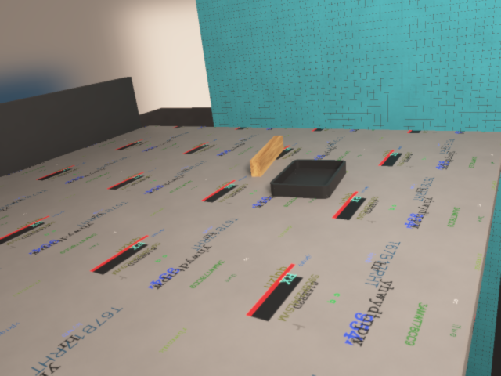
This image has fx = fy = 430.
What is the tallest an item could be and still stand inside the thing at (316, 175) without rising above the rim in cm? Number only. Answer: 1.3
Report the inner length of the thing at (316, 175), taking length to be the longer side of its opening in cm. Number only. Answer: 9.6
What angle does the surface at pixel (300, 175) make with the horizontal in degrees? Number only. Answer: 0
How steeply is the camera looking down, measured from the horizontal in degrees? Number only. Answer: 20
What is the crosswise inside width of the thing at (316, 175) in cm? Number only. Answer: 7.0
